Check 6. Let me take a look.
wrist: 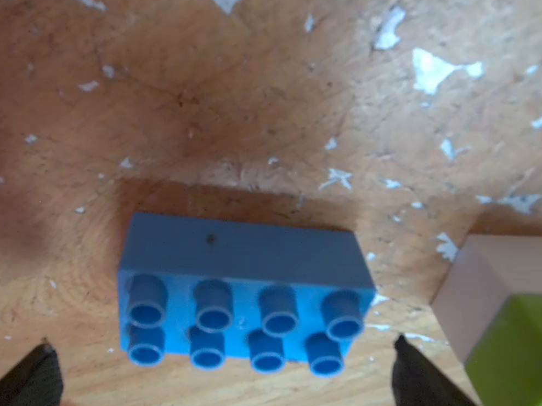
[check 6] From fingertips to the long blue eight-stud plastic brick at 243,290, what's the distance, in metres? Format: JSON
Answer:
{"estimate_m": 0.020}
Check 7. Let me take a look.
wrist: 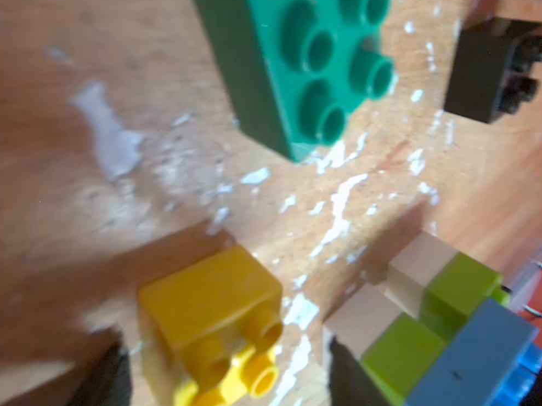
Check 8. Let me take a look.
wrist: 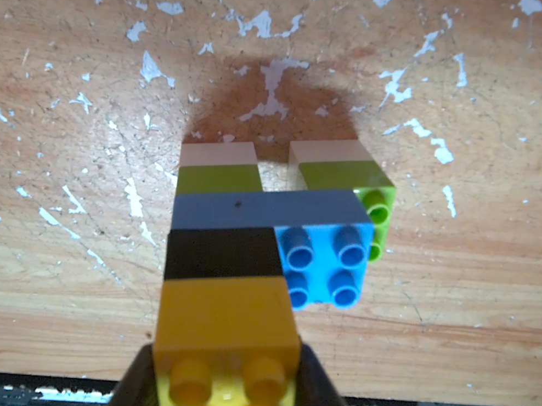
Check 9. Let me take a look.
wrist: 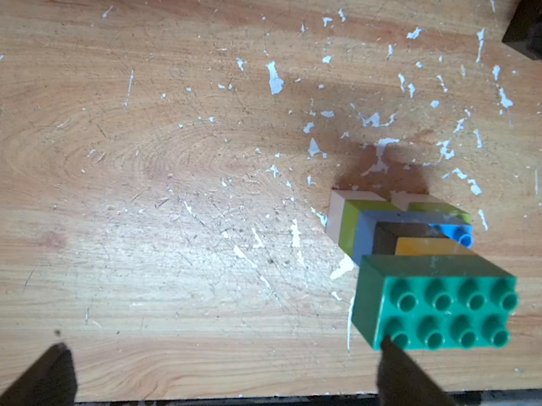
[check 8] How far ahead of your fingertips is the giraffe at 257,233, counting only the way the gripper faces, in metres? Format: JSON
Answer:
{"estimate_m": 0.025}
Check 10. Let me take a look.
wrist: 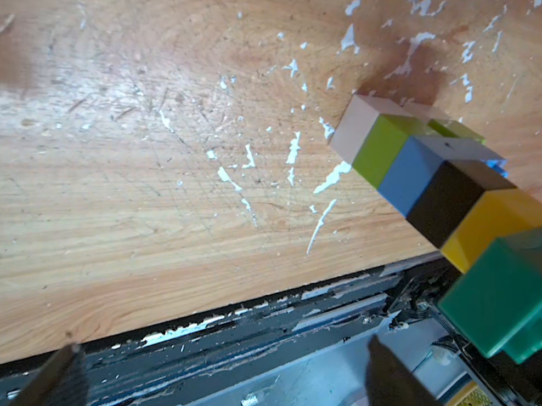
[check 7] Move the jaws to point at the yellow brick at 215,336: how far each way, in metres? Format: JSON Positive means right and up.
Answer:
{"right_m": -0.001, "up_m": 0.017}
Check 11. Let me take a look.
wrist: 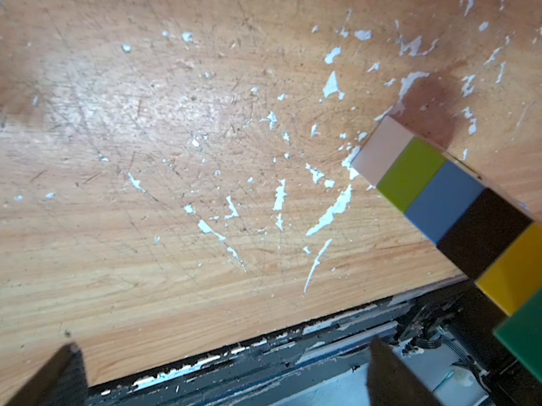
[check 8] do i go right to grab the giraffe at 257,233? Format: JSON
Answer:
{"estimate": true}
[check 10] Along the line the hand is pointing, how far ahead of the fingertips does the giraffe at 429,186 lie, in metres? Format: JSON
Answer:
{"estimate_m": 0.075}
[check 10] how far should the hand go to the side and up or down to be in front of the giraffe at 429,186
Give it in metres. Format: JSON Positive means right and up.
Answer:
{"right_m": 0.090, "up_m": 0.003}
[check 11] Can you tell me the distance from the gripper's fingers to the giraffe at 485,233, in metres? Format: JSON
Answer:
{"estimate_m": 0.122}
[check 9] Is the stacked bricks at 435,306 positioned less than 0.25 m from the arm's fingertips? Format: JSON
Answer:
{"estimate": true}
